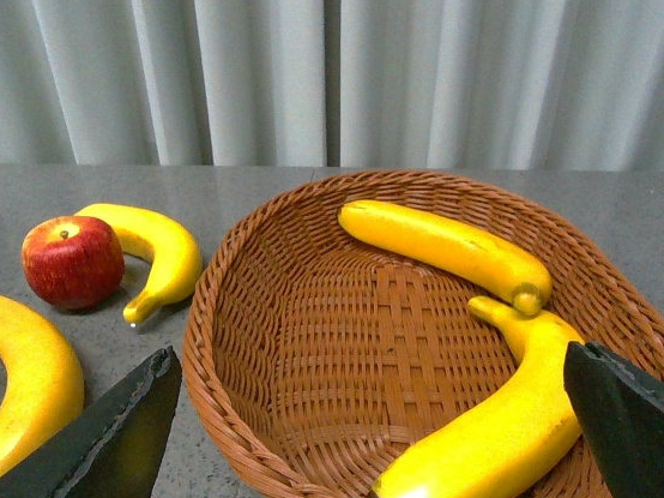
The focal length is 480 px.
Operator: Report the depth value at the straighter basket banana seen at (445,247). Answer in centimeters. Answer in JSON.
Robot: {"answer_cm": 36.6}
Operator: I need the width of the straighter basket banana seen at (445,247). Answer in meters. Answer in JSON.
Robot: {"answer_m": 0.039}
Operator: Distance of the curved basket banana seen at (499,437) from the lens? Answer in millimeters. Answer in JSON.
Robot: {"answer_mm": 209}
